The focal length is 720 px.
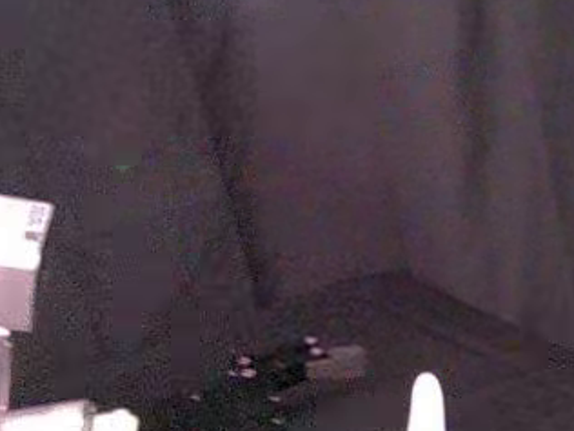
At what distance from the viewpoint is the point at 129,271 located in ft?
2.694

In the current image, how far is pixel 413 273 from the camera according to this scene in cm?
89.5

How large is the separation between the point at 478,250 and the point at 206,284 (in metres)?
0.335

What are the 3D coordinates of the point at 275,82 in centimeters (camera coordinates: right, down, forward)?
(-1.2, -14.8, 80.9)

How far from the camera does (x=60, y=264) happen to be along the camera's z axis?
79.8 centimetres

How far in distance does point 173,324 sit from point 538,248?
17.90 inches

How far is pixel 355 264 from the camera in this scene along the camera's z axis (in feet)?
2.922

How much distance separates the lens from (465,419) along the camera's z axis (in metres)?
0.542

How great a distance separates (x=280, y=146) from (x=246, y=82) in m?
0.082

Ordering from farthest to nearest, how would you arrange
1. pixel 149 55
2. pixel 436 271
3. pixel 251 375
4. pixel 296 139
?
pixel 436 271
pixel 296 139
pixel 149 55
pixel 251 375

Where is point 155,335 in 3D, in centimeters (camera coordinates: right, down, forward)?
(-15.0, 13.9, 84.7)

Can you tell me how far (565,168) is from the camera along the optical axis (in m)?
0.833

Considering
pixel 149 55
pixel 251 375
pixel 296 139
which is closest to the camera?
pixel 251 375

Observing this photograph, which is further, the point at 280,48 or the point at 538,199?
the point at 538,199

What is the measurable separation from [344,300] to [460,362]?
9.03 inches

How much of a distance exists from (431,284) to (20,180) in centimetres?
45.8

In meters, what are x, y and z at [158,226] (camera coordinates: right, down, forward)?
(-0.140, 0.012, 0.818)

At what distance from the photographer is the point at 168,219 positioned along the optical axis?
2.685 feet

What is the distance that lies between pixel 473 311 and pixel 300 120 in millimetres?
291

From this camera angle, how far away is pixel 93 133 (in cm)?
77.4

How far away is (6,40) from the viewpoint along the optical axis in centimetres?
73.5

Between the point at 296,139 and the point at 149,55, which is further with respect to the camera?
the point at 296,139
